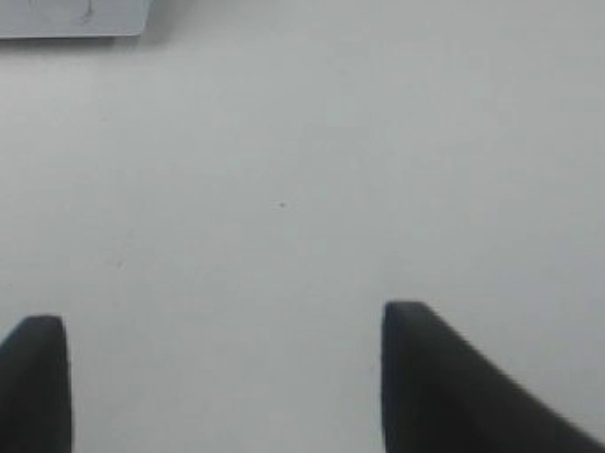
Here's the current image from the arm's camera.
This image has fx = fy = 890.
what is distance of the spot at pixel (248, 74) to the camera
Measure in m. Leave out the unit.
0.522
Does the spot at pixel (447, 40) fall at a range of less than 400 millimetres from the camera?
nope
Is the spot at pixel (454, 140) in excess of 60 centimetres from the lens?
nope
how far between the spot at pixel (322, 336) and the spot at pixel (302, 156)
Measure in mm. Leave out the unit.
110
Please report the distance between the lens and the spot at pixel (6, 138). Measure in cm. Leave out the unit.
48.6
